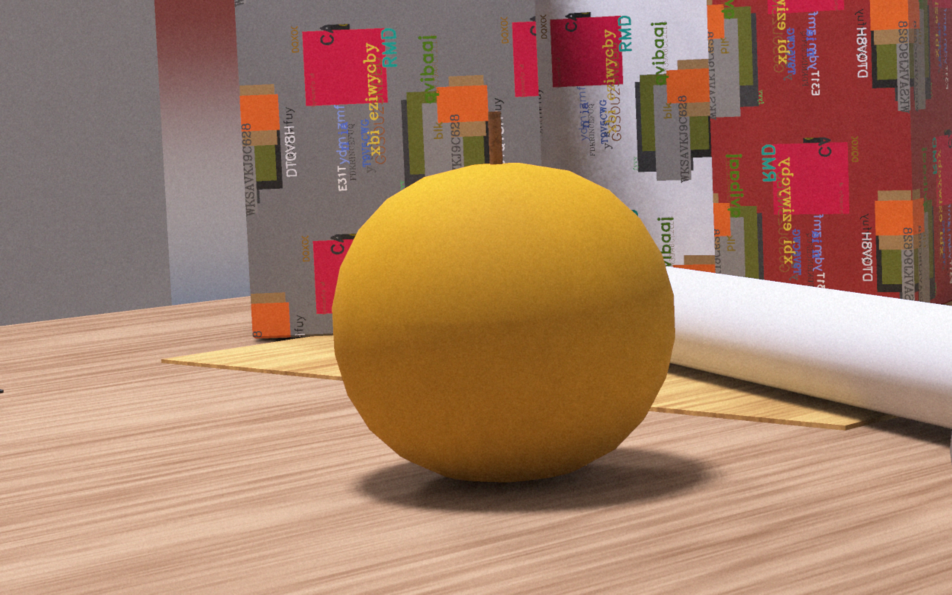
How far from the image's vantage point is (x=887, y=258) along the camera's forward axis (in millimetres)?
640

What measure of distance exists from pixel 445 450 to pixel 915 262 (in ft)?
0.95

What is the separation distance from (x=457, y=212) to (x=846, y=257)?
289 millimetres

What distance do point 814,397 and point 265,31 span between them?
0.784 feet

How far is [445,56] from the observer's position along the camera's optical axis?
646mm

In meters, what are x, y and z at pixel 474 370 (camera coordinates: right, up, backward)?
(0.000, -0.013, -0.374)

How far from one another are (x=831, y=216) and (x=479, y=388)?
0.30m

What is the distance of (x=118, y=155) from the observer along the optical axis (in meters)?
6.14

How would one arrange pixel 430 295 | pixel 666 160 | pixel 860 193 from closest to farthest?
pixel 430 295
pixel 860 193
pixel 666 160

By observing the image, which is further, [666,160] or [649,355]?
[666,160]

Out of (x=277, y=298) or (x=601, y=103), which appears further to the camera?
(x=601, y=103)

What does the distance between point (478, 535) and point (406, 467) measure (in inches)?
2.76

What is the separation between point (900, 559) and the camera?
326 mm

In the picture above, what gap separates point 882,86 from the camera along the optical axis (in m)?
0.64

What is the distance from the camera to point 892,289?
2.100 ft

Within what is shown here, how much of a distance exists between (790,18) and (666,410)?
0.678 ft

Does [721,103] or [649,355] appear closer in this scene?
[649,355]

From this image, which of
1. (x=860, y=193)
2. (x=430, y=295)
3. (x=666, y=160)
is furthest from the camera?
(x=666, y=160)

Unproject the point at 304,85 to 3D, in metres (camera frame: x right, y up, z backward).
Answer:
(-0.053, 0.066, -0.648)

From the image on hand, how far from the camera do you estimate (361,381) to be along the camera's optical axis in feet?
1.28

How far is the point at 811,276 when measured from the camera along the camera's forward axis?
0.65 m

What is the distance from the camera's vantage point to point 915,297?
2.093 ft

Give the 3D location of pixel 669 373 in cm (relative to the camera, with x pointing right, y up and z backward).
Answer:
(5.0, -2.0, -53.8)
